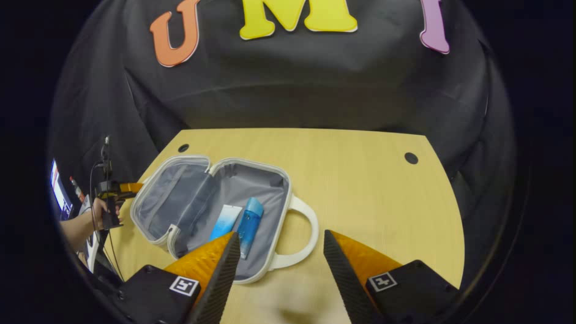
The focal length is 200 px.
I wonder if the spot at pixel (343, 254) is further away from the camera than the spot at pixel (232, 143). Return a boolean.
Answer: False
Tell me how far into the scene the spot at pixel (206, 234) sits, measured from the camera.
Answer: About 16.2 inches
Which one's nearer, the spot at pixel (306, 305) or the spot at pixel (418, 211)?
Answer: The spot at pixel (306, 305)
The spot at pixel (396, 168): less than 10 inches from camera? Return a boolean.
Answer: False
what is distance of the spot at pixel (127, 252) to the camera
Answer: About 14.5 inches
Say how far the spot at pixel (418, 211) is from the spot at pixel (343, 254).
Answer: About 16.9 inches
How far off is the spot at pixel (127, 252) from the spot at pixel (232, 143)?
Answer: About 22.4 inches
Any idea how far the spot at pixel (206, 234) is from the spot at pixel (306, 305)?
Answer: About 11.2 inches
